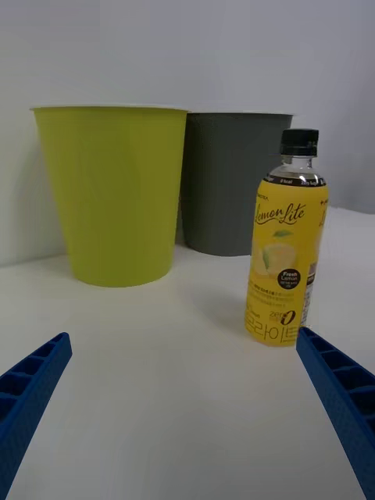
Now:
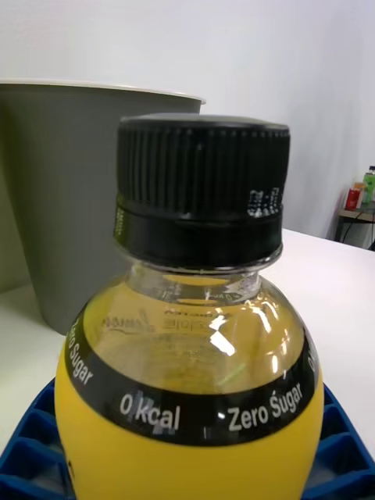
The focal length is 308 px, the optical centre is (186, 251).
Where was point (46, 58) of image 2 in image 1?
[198, 92]
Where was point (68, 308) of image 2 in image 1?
[206, 235]
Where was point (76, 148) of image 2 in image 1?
[226, 142]
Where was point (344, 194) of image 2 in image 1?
out of view
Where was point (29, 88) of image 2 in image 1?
[208, 114]
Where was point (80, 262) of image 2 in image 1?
[219, 206]
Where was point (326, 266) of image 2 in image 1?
out of view
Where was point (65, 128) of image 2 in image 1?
[222, 132]
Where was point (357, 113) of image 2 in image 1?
out of view
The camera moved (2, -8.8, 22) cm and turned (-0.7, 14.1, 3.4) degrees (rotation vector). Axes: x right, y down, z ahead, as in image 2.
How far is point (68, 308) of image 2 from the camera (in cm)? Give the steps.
Match in image 1: (206, 235)
Lens distortion: small
Without the rotation = (206, 235) rotated by (0.7, -14.1, -3.4) degrees = (128, 232)
Parallax in y = 232 − 308 = -76 px
Pixels from centre = 232 − 251 = -19 px
Depth = (focal length × move down − pixels from centre × move ahead) ÷ parallax = (308 × (-8.8) − (-19) × 22) ÷ (-76) = (-2710.4 − (-418)) ÷ (-76) = -2292.4 ÷ (-76) = 30.2 cm
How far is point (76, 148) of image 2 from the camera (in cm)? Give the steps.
Match in image 1: (226, 142)
Lens distortion: small
Without the rotation = (226, 142) rotated by (0.7, -14.1, -3.4) degrees = (143, 138)
Parallax in x = 143 − 76 = 67 px
Pixels from centre = 143 − 186 = -43 px
Depth = (focal length × move right − pixels from centre × move ahead) ÷ parallax = (308 × 2 − (-43) × 22) ÷ 67 = (616 − (-946)) ÷ 67 = 1562 ÷ 67 = 23.3 cm
